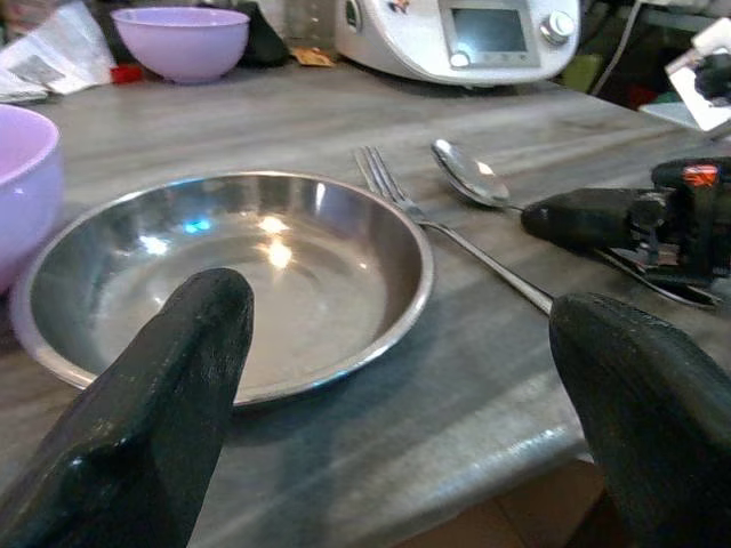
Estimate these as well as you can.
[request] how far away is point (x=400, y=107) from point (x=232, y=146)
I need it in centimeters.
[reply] Around 19.4 centimeters.
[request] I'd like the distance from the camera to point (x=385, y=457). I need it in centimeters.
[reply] Around 15.7 centimeters.
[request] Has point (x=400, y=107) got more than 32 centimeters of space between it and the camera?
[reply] Yes.
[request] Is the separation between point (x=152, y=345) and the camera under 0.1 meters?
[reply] Yes.
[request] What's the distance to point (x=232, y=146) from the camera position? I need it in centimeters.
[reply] Around 37.2 centimeters.
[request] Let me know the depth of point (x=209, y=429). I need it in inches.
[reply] Around 3.1 inches.
